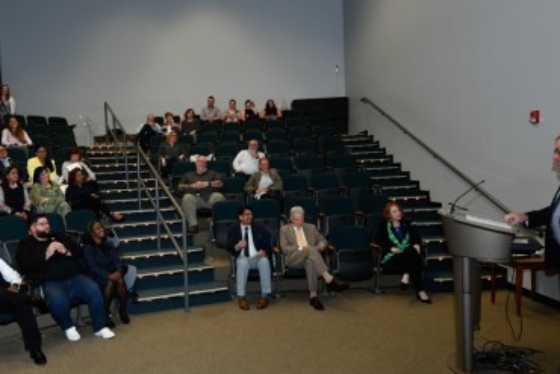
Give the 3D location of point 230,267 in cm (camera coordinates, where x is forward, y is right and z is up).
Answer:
(691, -65, -106)

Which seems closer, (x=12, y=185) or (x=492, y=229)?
(x=492, y=229)

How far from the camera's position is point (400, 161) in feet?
36.6

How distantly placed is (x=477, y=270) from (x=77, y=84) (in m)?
13.2

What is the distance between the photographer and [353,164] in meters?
10.4

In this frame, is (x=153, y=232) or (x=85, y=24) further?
(x=85, y=24)

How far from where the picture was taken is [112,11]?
14.6 meters

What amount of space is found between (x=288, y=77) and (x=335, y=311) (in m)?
10.0

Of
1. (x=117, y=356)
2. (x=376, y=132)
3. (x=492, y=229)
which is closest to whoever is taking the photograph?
(x=492, y=229)

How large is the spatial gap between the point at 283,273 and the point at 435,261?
2.20 metres

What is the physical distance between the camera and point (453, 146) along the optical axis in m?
8.75

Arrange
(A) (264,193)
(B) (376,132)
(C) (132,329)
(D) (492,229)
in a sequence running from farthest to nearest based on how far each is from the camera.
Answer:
1. (B) (376,132)
2. (A) (264,193)
3. (C) (132,329)
4. (D) (492,229)

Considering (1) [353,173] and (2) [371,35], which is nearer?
(1) [353,173]

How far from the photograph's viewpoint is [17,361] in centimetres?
449

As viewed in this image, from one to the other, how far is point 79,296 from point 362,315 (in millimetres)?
3062

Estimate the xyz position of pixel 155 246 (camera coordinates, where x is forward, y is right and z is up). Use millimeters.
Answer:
(7530, -1817, -859)

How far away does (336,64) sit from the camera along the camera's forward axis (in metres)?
15.3

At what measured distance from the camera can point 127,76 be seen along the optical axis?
14616mm

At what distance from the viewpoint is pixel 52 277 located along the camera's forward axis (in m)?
5.18

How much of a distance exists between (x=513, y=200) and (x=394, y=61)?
5.21 metres

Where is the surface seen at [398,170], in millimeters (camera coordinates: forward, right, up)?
(10911, 2297, 306)

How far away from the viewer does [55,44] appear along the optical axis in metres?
14.5

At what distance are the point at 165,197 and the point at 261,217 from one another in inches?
85.3
